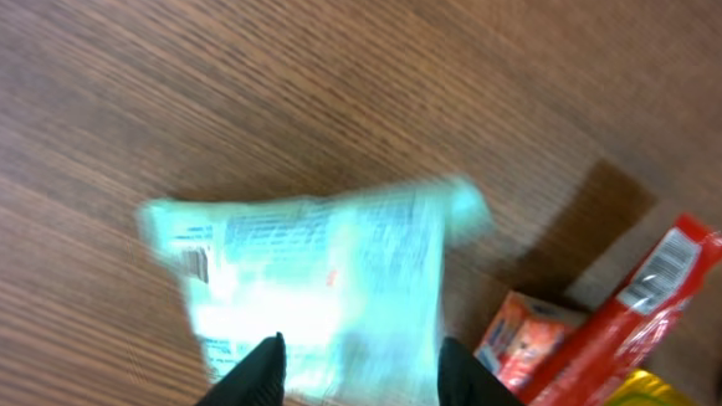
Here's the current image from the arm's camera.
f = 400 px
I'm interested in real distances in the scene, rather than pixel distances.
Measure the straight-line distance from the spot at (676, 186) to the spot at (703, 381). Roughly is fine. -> Roughly 119 mm.
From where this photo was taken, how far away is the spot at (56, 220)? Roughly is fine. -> Roughly 165 mm.
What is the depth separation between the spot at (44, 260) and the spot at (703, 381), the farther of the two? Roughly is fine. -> Roughly 44 mm.
